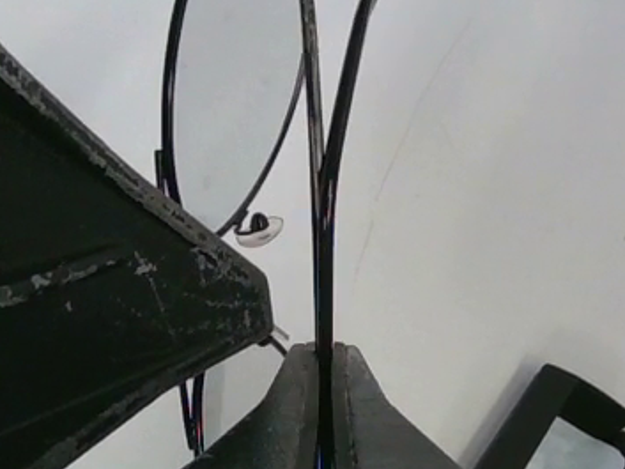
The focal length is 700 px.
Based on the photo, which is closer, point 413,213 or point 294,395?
point 294,395

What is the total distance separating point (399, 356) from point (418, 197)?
110 millimetres

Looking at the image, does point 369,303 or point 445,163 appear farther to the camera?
point 445,163

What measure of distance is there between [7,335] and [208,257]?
39 mm

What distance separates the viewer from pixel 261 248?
422 mm

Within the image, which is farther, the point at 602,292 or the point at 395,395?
the point at 602,292

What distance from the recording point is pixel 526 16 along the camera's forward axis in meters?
0.53

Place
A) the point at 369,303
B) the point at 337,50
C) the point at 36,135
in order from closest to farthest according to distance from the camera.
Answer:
the point at 36,135 → the point at 369,303 → the point at 337,50

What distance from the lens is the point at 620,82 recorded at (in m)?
0.50

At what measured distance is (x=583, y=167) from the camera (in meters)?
0.46

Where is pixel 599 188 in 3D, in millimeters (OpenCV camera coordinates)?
(187, -30, 448)

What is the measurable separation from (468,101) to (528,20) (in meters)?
0.10

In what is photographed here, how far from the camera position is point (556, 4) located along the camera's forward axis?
0.54m

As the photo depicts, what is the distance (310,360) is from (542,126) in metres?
0.39

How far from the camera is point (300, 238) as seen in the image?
0.43 metres

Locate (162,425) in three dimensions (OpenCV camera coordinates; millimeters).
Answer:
(-80, 101, 363)

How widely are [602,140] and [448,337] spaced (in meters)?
0.19

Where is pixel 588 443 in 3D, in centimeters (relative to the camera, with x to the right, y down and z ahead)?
(14.4, 10.9, 34.9)

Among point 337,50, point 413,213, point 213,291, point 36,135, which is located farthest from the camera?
point 337,50

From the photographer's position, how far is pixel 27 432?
0.09m

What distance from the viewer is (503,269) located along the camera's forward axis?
416mm

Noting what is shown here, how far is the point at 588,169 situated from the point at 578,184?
16mm

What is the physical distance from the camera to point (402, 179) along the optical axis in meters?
0.45
